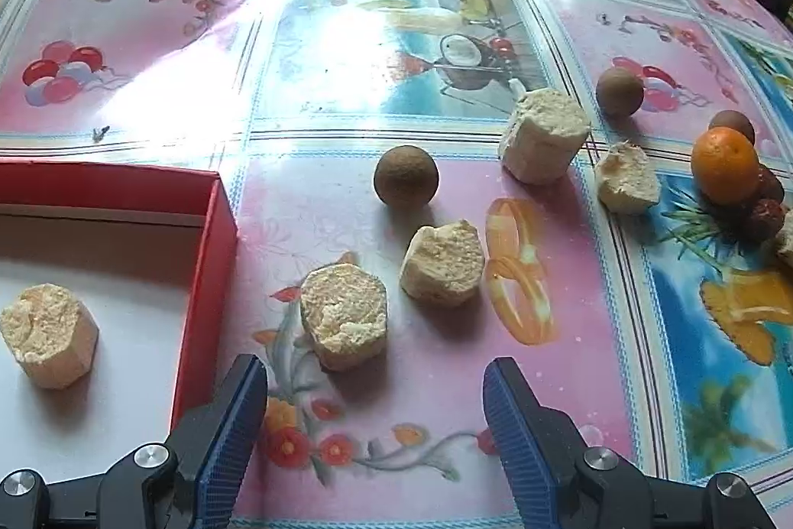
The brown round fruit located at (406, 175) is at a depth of 0.146 m.
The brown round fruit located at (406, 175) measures 0.021 m across.
